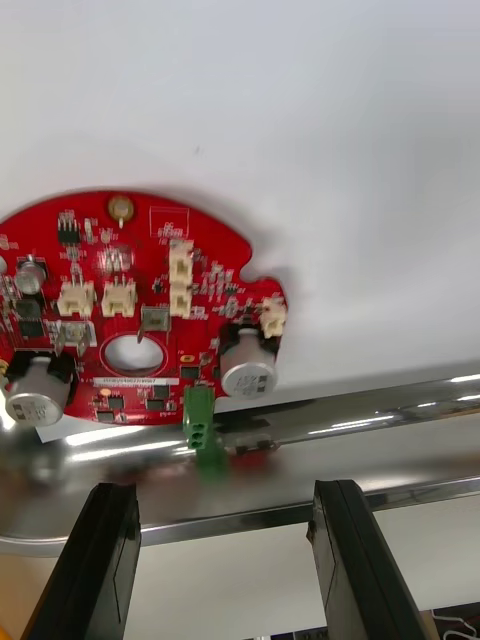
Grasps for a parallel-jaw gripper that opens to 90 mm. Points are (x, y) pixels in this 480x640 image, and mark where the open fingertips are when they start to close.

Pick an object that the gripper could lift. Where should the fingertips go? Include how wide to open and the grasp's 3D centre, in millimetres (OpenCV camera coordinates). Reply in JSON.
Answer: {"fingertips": [[156, 345], [332, 351]], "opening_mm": 54, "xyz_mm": [5, 12, 119]}

